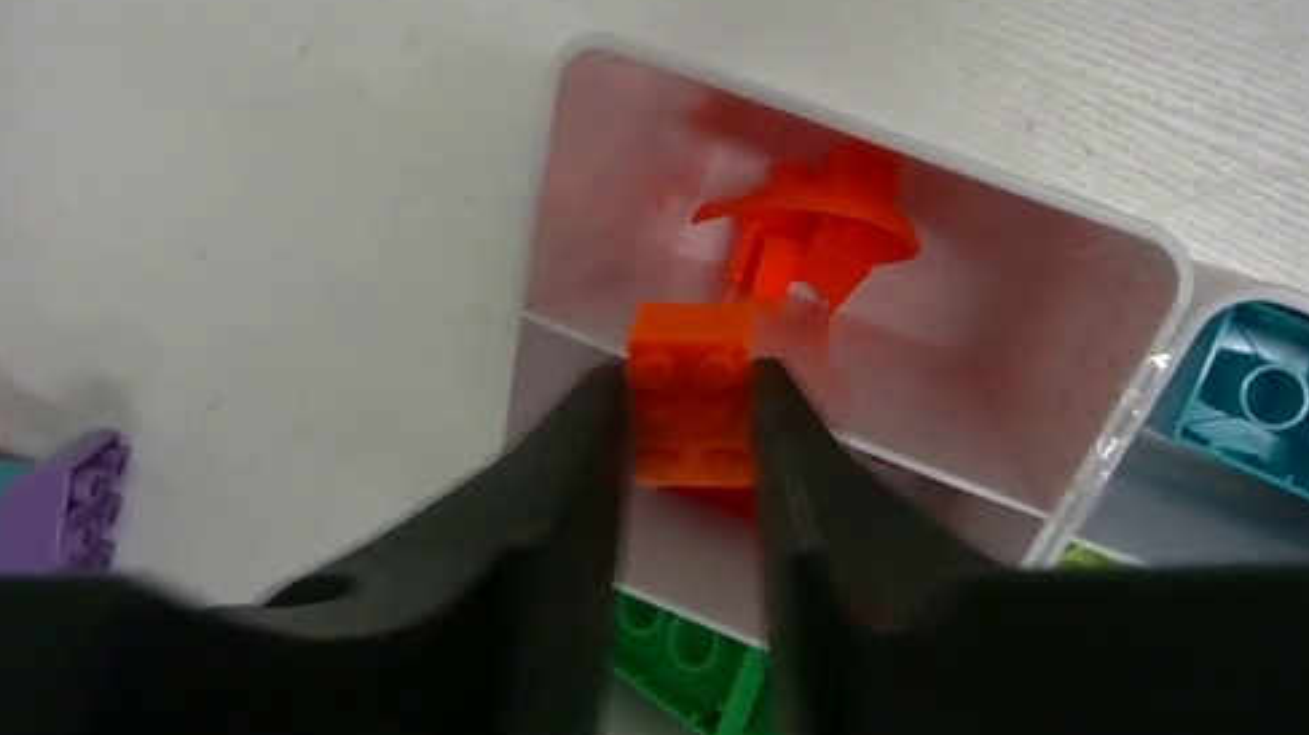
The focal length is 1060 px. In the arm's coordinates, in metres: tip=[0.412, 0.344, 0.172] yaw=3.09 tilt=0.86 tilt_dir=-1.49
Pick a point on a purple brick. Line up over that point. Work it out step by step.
Purple brick: at (57, 513)
Spot straight below the gripper: (689, 383)
Offset right in the picture ≈ -0.203 m
Offset up in the picture ≈ -0.058 m
Picture right, in the arm's axes = (cos(yaw), sin(yaw)) = (cos(3.09), sin(3.09)) = (-0.999, 0.052)
Picture up, in the arm's axes = (-sin(yaw), cos(yaw)) = (-0.052, -0.999)
Move = offset right × picture right + offset up × picture up = -0.203 × (-0.999, 0.052) + (-0.058) × (-0.052, -0.999) = (0.206, 0.047) m
Goal = tip + move = (0.412, 0.344) + (0.206, 0.047) = (0.618, 0.391) m
Length of the move = √(0.206² + 0.047²) = 0.211 m
Lined up already (within 0.02 m)? 0.211 ≥ 0.02, so no
